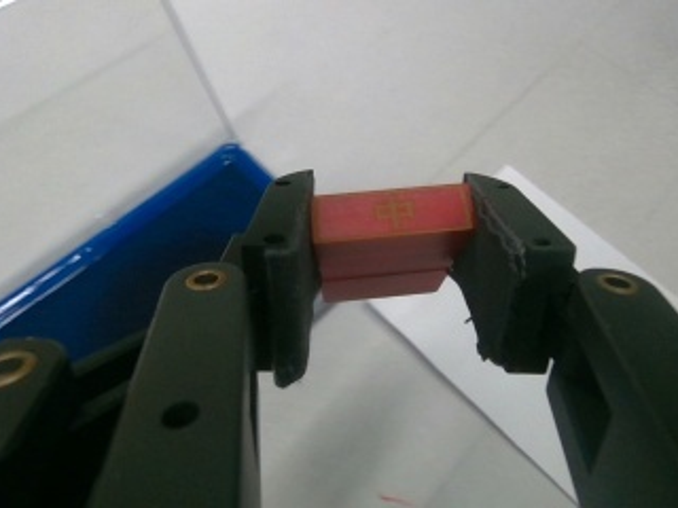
Input: Locate the shallow blue tray with one point. Format: JSON
Output: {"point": [130, 259]}
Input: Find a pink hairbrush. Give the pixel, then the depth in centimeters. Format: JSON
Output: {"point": null, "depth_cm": null}
Input: Give the pixel coordinates of the small red block. Format: JSON
Output: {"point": [393, 227]}
